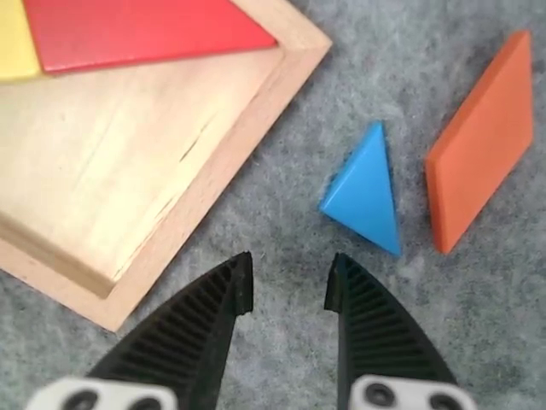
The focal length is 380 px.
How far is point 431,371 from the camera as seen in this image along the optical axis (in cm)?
8.0

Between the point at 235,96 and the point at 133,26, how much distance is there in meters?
0.034

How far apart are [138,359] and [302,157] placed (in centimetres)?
8.0

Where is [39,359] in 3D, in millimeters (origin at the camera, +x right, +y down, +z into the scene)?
(-90, 57, 144)

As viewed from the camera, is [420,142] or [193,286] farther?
[420,142]

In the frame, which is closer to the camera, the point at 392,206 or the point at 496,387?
the point at 392,206

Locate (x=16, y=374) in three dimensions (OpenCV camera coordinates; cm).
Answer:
(-10.0, 6.4, 14.5)

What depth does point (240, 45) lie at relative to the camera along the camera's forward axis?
0.114 metres

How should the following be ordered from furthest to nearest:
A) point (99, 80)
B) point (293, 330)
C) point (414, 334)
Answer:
point (293, 330), point (99, 80), point (414, 334)

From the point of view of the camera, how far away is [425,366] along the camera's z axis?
8.2 cm

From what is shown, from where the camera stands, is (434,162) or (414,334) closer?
(414,334)

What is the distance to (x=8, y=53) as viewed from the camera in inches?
4.26

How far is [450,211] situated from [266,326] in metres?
0.079

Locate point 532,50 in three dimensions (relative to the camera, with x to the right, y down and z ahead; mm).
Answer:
(84, -52, 129)

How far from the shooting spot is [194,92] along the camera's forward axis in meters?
0.122

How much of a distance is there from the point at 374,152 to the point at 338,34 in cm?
3.9

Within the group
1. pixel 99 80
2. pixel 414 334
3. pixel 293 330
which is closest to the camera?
pixel 414 334

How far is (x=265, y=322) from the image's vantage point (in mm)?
147

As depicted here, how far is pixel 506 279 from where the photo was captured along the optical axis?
150 mm

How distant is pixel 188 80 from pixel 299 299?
86 millimetres

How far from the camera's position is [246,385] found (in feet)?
0.503

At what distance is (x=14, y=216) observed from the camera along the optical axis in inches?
5.08

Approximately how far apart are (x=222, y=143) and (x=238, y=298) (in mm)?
49
